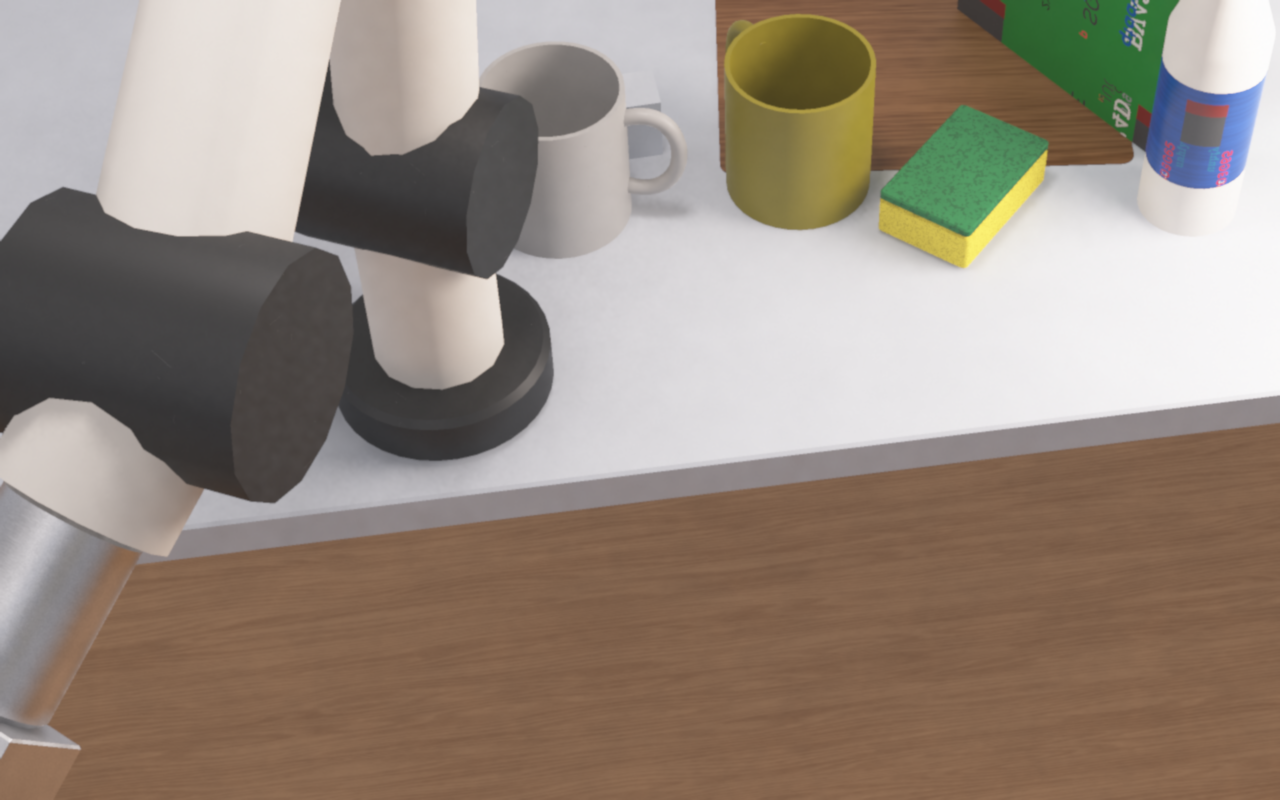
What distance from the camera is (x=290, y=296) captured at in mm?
800

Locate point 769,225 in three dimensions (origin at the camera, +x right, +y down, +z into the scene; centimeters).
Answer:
(8.0, -10.8, 137.6)

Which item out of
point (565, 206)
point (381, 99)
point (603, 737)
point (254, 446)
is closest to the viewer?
point (254, 446)

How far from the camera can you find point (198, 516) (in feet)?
4.080

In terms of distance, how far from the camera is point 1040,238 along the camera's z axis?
1.360m

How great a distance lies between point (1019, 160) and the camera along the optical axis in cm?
135.7

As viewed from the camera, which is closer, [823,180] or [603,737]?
[823,180]

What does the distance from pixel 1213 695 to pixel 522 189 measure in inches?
44.50

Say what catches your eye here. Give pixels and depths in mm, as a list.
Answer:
- mug [587, 159]: 1311 mm

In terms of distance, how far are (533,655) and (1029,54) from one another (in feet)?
2.931

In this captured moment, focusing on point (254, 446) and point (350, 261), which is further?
point (350, 261)

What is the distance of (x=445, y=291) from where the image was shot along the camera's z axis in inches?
47.12

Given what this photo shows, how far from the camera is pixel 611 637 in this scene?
213.9 centimetres

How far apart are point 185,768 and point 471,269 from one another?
1056 mm

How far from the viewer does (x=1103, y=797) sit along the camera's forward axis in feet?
6.571

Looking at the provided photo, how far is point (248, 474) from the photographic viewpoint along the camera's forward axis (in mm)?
802

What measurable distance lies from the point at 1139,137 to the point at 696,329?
1.042 feet

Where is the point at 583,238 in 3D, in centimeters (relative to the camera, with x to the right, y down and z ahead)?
(-3.4, -9.8, 135.6)
